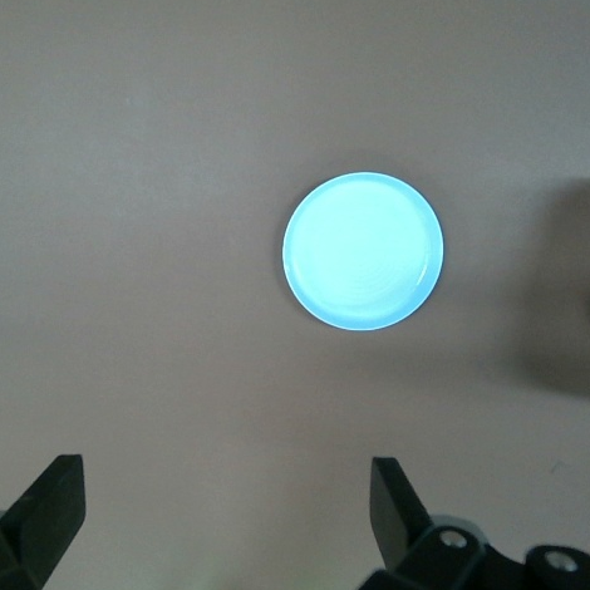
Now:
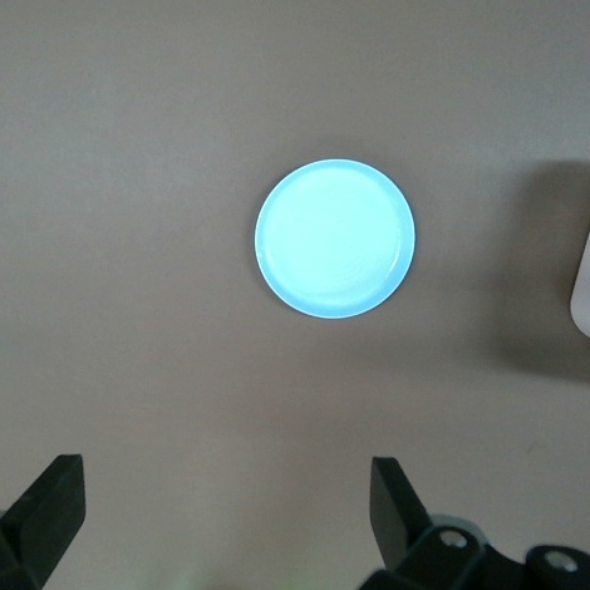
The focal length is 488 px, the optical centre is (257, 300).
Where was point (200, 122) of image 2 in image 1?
[232, 132]
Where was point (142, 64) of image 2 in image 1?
[177, 74]
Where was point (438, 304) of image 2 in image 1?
[464, 319]
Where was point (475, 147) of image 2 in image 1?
[506, 163]
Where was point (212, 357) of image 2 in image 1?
[236, 365]
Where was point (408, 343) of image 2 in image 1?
[433, 357]
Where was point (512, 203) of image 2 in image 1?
[543, 221]
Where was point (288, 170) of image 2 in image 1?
[317, 181]
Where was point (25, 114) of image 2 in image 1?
[61, 121]
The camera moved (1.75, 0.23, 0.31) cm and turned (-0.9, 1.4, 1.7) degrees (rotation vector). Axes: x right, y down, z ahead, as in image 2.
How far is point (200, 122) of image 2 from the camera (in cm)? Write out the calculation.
Match in image 1: (232, 132)
Lens distortion: small
Without the rotation = (232, 132) rotated by (0.9, -1.4, -1.7) degrees = (215, 124)
Disparity in x = 215 − 200 = 15 px
Pixels from centre = 215 − 257 = -42 px
Depth = (focal length × move right − pixels from centre × move ahead) ÷ disparity = (488 × 1.75 − (-42) × 0.31) ÷ 15 = (854 − (-13.02)) ÷ 15 = 867.02 ÷ 15 = 57.8 cm
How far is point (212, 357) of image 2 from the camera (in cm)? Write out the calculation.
Match in image 1: (236, 365)
Lens distortion: small
Without the rotation = (236, 365) rotated by (0.9, -1.4, -1.7) degrees = (226, 358)
Disparity in x = 226 − 212 = 14 px
Pixels from centre = 226 − 257 = -31 px
Depth = (focal length × move right − pixels from centre × move ahead) ÷ disparity = (488 × 1.75 − (-31) × 0.31) ÷ 14 = (854 − (-9.61)) ÷ 14 = 863.61 ÷ 14 = 61.7 cm
